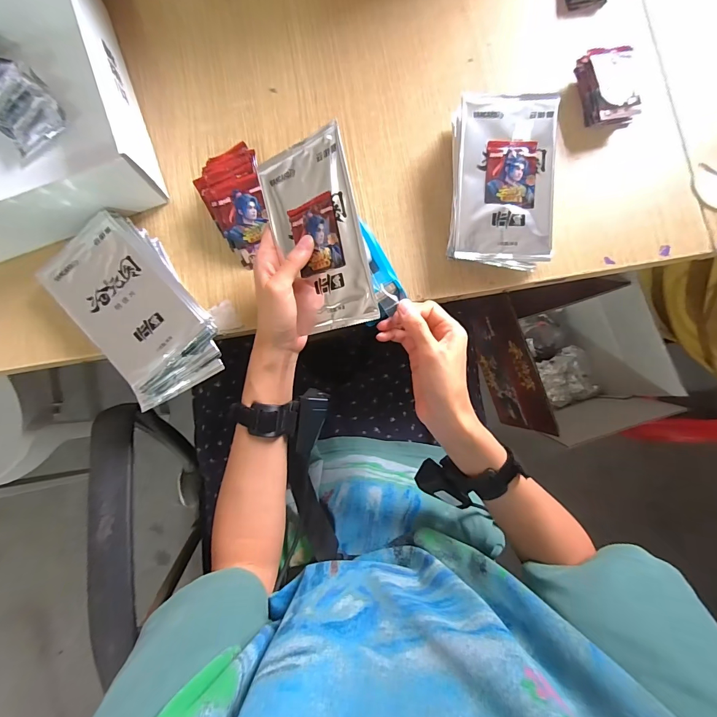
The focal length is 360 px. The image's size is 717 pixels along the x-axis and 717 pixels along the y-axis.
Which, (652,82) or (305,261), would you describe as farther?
(652,82)

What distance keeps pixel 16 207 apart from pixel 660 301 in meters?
1.210

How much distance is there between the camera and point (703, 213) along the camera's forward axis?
428 mm

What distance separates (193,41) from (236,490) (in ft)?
1.812

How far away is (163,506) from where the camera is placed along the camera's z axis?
46.20 inches

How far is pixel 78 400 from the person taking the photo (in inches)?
45.90

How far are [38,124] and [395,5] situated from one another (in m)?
0.460

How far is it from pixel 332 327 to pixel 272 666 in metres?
0.272

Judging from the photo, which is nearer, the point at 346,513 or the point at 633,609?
the point at 633,609

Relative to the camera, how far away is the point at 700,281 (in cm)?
79.6

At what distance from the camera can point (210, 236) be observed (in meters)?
0.433

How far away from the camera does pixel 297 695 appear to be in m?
0.240

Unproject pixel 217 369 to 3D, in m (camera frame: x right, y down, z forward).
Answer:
(-0.160, 0.012, 0.413)

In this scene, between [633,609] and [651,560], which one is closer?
[633,609]

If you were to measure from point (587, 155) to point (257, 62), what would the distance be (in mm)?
424

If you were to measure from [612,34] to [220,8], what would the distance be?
0.489 m

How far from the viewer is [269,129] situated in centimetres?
44.6

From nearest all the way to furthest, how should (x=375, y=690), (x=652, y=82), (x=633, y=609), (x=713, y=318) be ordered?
(x=375, y=690)
(x=633, y=609)
(x=652, y=82)
(x=713, y=318)

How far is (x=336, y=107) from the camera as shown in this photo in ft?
1.466

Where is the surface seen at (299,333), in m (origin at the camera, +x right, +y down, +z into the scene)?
(-0.063, -0.027, 0.386)

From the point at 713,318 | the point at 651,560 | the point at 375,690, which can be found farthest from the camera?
the point at 713,318

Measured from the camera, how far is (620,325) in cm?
93.9

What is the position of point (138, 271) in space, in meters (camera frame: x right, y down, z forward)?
(-0.242, -0.096, 0.401)
